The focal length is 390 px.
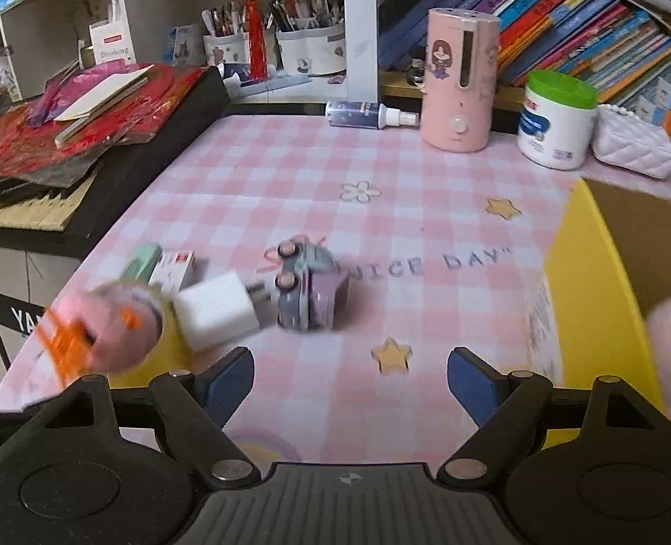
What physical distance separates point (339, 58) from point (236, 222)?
42.0cm

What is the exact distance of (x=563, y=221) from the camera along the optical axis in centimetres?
20.1

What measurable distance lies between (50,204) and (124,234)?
14.1 cm

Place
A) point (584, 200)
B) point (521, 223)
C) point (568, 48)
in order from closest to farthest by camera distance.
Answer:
point (584, 200)
point (521, 223)
point (568, 48)

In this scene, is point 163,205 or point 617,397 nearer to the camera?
point 617,397

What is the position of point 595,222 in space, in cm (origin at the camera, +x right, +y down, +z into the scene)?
(12.2, -2.3, 15.8)

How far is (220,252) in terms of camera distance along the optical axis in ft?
1.071

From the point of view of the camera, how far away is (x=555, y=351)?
0.191 m

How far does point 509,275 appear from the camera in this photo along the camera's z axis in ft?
0.961

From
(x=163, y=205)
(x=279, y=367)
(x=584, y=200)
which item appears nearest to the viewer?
(x=584, y=200)

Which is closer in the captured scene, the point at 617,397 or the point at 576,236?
the point at 617,397

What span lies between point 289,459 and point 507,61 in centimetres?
54.8

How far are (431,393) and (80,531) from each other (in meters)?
0.215

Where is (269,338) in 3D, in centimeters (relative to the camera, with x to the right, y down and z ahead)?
(-4.4, 4.4, 26.2)

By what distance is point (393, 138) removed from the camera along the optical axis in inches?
18.15

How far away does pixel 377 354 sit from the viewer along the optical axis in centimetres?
25.0

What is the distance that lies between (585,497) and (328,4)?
74.1 cm

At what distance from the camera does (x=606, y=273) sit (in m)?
0.142

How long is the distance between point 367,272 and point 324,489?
25.4 cm

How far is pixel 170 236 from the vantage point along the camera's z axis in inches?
13.67

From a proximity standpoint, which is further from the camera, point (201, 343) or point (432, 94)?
point (432, 94)

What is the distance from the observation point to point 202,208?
0.374 meters

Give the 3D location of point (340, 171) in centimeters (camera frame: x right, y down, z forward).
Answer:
(0.4, -10.6, 41.0)
